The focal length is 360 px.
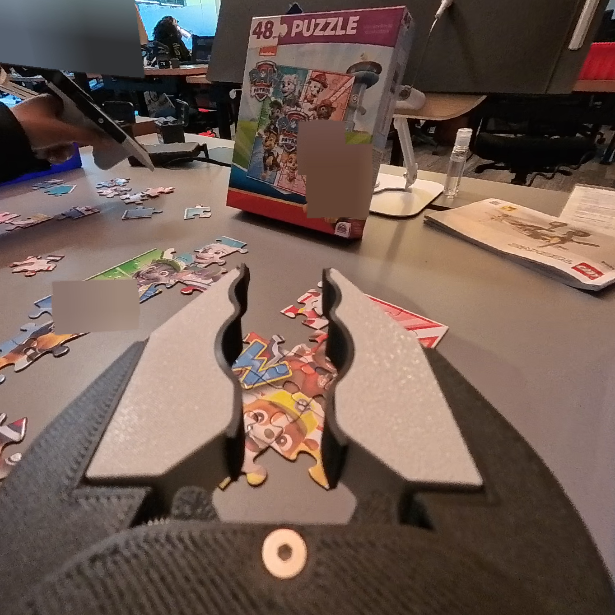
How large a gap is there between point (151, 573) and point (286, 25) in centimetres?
47.8

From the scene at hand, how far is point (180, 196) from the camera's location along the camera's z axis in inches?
21.26

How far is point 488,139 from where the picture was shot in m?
1.902

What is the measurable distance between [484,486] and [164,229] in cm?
45.1

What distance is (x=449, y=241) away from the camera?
419 millimetres

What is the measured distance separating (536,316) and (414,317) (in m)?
0.098

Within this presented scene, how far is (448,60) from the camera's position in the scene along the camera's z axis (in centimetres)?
36.6

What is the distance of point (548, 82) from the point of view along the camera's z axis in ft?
1.077

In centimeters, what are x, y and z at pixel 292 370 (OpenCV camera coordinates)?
(-1.1, 4.3, 24.9)

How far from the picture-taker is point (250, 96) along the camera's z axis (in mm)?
422

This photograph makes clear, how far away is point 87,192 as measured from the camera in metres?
0.556

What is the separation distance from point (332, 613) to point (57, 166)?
2.640 ft

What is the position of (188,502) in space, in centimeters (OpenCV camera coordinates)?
(-1.9, 3.1, 5.8)

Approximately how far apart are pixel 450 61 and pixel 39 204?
559mm

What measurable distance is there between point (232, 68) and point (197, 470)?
582 mm

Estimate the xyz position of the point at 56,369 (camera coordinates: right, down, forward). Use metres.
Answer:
(-0.176, 0.043, 0.245)

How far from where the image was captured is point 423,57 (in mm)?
377

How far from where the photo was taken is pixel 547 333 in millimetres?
289
